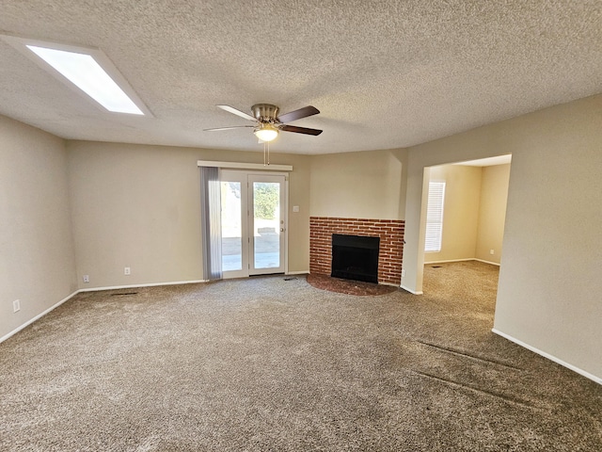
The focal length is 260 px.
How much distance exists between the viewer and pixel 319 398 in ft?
6.53

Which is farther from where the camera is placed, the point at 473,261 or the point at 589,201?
the point at 473,261

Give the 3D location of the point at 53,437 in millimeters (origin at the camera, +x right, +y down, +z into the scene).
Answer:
(-1572, 1339, 1643)

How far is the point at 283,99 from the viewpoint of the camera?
235 cm

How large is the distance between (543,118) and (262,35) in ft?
9.19

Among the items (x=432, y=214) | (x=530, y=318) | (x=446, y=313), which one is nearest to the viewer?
(x=530, y=318)

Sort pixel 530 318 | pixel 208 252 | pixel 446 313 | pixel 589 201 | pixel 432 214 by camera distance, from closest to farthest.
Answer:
pixel 589 201
pixel 530 318
pixel 446 313
pixel 208 252
pixel 432 214

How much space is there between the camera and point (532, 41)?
1488 millimetres

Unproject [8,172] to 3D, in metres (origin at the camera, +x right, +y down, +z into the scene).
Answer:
(-3.25, -0.59, 2.88)

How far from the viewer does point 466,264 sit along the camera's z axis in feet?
20.7

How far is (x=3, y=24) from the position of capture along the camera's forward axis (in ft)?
4.47

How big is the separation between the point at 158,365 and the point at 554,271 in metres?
3.84

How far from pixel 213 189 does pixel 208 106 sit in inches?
90.1

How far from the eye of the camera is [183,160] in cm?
453

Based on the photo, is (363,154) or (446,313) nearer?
(446,313)

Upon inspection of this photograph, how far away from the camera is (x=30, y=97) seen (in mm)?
2330

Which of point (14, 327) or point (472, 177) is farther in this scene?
point (472, 177)

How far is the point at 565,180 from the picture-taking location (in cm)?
239

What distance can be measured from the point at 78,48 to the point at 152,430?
245cm

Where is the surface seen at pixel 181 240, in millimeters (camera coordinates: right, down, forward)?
(-2147, 261, 4637)

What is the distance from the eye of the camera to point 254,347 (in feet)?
8.84

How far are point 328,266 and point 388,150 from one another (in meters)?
2.48

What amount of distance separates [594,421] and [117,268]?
18.9 ft
